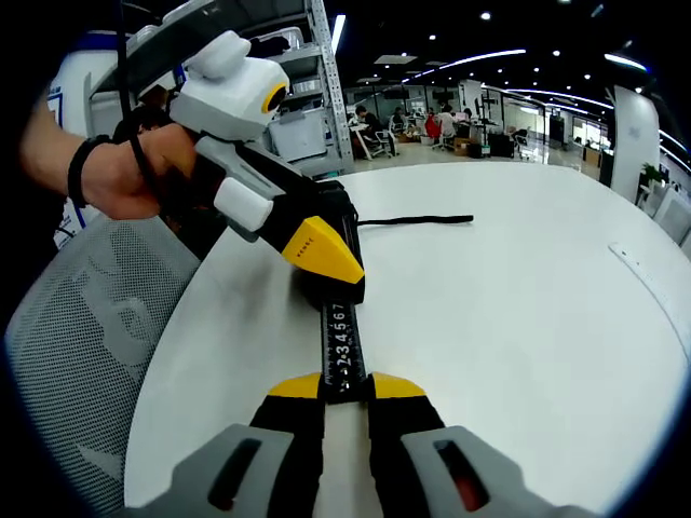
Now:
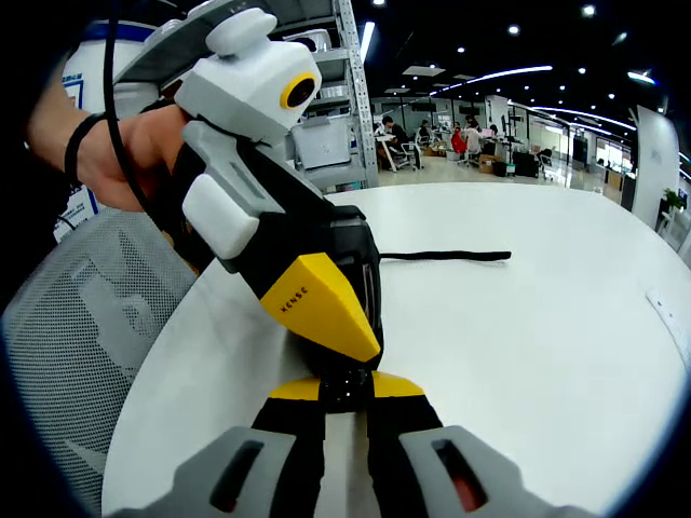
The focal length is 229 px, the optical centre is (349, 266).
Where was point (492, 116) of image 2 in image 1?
[466, 99]
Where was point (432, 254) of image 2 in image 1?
[406, 219]
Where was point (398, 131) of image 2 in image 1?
[372, 119]
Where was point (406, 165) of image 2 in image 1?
[381, 153]
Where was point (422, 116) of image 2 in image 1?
[395, 103]
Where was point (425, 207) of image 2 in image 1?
[400, 186]
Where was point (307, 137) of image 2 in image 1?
[284, 132]
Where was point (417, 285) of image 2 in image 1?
[396, 244]
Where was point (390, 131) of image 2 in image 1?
[363, 120]
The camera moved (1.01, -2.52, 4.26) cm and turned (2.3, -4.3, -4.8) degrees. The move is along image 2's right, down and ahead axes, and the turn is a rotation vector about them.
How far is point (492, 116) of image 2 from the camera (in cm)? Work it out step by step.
Same point in image 1: (466, 99)
Lens distortion: too large to triangulate
Depth ≈ 396.5 cm
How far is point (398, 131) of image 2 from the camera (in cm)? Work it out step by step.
Same point in image 1: (372, 119)
Lens distortion: too large to triangulate
Depth ≈ 396.7 cm
